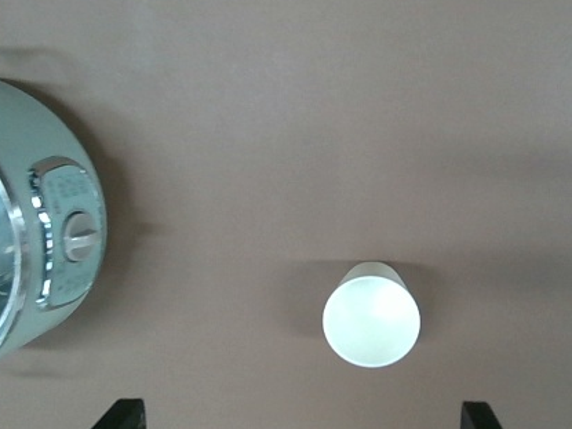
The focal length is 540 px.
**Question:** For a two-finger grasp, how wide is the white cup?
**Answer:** Roughly 0.078 m

